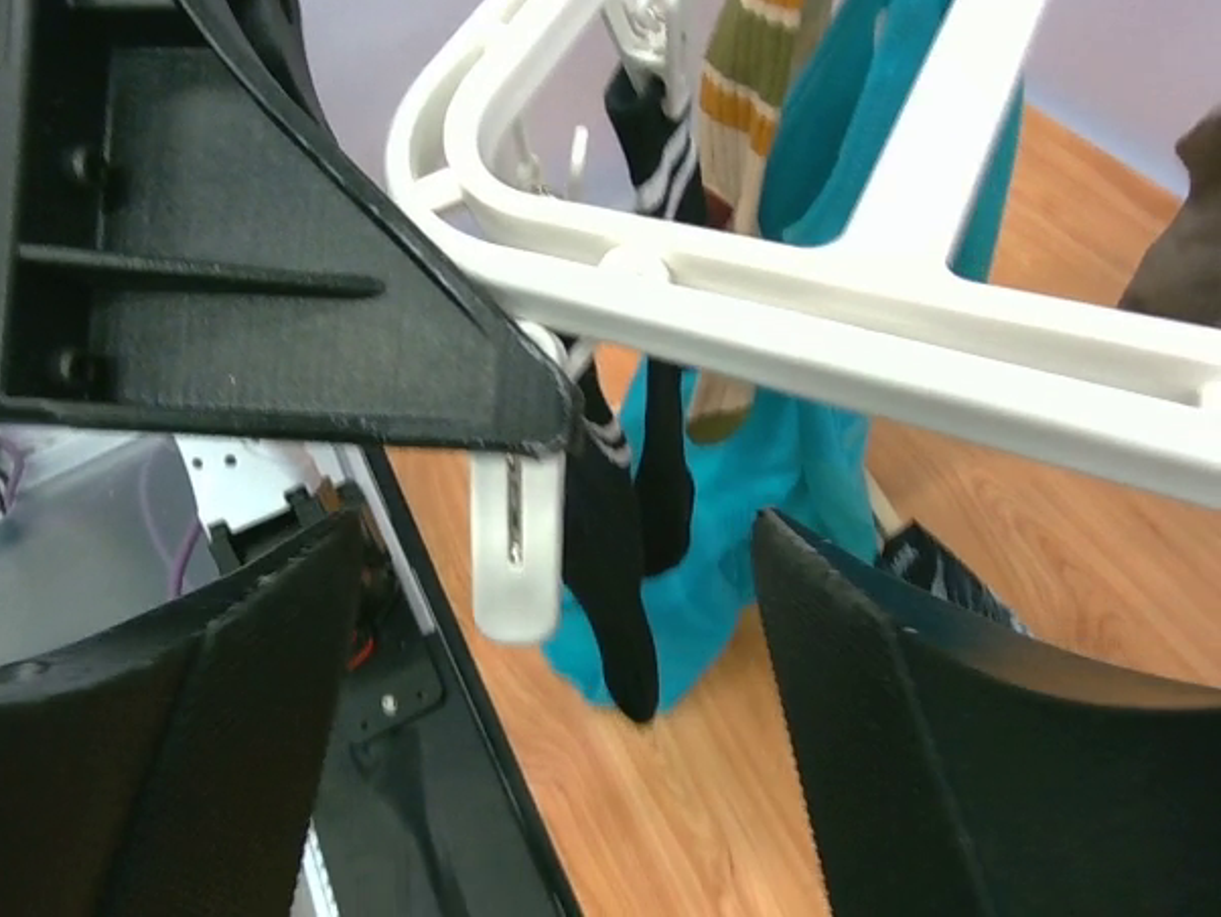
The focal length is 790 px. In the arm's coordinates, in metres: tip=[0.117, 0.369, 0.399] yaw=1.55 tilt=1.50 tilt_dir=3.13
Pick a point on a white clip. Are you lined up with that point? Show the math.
White clip: at (516, 491)
Going straight down, the gripper lands at: (557, 534)
Gap right in the picture ≈ -0.003 m
Gap up in the picture ≈ -0.006 m, ignoring height (the point only appears above the landing spot because of the viewpoint)
Picture right, in the arm's axes = (cos(yaw), sin(yaw)) = (cos(1.55), sin(1.55)) = (0.021, 1.000)
Picture up, in the arm's axes = (-sin(yaw), cos(yaw)) = (-1.000, 0.021)
Move = gap right × picture right + gap up × picture up = -0.003 × (0.021, 1.000) + (-0.006) × (-1.000, 0.021) = (0.006, -0.003) m
New position = tip + move = (0.117, 0.369) + (0.006, -0.003) = (0.123, 0.366) m
Distance to move = √(0.006² + (-0.003)²) = 0.007 m
Lined up (within 0.02 m)? 0.007 < 0.02, so yes
